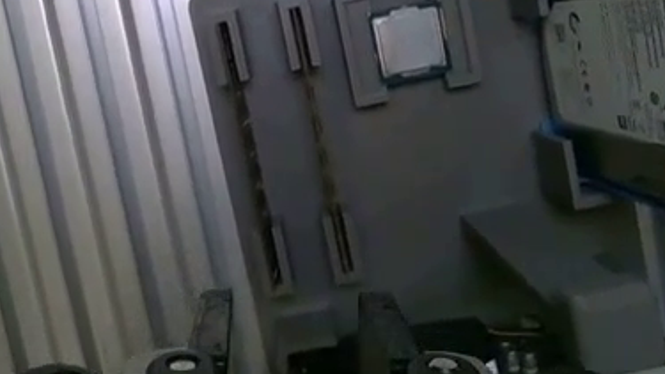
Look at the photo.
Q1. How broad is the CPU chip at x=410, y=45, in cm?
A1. approximately 3.4 centimeters

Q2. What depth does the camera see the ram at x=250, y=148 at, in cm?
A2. approximately 36.1 centimeters

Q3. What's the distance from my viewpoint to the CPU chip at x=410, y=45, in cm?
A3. approximately 34.4 centimeters

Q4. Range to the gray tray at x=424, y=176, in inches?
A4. approximately 14.2 inches

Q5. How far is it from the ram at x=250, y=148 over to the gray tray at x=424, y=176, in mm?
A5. approximately 91 millimeters

